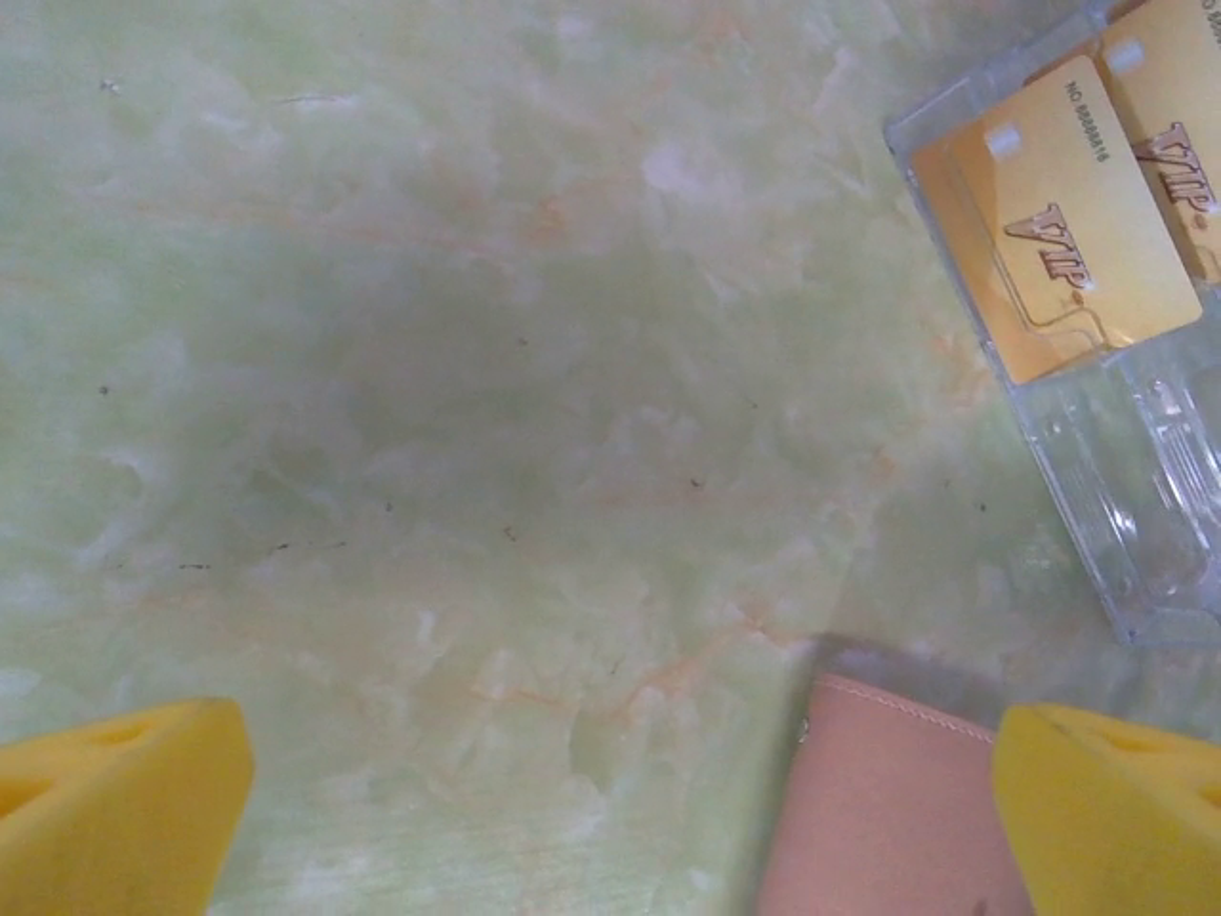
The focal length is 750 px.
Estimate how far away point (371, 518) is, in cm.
16.9
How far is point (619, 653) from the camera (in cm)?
18.8
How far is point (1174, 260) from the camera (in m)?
0.219
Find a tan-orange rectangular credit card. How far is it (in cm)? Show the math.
Pixel: (1036, 191)
Edge pixels: (998, 105), (1108, 350)
Span in the image = sqrt((1108 - 998)**2 + (350 - 105)**2) = 269 px
Actual span ~ 8.4 cm
Depth = focal length * actual span / span in the image = 750 * 8.4 / 269 = 23.4 cm
